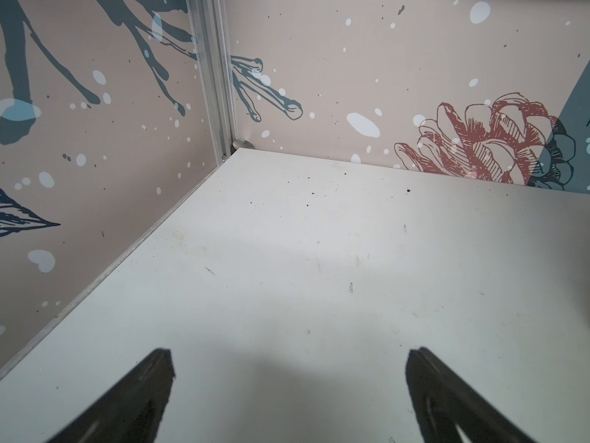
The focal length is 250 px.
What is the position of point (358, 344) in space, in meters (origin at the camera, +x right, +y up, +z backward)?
(0.051, -0.094, -0.205)

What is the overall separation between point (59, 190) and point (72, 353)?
0.156 meters

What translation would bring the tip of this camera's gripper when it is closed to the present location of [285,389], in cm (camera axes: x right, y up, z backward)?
(-0.6, -6.5, -8.5)

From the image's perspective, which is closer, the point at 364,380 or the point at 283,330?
the point at 364,380

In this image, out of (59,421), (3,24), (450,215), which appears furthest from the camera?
(450,215)

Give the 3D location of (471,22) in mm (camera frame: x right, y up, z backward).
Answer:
(242, 256, -339)

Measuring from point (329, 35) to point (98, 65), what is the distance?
0.315 metres

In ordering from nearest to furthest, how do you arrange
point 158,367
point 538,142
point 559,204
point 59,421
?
point 158,367 < point 59,421 < point 559,204 < point 538,142

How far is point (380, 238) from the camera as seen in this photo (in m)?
0.298

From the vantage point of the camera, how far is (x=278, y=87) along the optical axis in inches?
17.39

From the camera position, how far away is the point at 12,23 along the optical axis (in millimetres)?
200

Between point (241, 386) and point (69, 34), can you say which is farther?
point (69, 34)

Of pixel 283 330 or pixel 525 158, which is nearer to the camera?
pixel 283 330

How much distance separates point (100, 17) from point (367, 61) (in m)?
0.351

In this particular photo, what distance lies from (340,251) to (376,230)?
6.0 centimetres

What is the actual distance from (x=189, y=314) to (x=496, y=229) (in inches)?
14.27

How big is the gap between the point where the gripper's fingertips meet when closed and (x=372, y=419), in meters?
0.117

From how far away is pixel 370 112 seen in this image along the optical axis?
16.82 inches

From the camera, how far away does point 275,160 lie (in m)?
0.443

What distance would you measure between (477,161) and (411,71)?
0.183 meters

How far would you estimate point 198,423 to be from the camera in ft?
0.544

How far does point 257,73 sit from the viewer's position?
0.437m

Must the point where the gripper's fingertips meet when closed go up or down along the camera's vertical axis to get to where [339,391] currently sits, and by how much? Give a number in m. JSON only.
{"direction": "down", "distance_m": 0.065}

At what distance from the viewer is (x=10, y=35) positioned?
7.87 inches

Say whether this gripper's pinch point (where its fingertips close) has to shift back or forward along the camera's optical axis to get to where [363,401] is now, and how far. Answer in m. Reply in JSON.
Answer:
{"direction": "forward", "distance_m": 0.080}

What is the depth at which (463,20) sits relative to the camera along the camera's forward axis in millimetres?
339

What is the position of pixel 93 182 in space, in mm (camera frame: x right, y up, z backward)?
(-236, 43, -285)
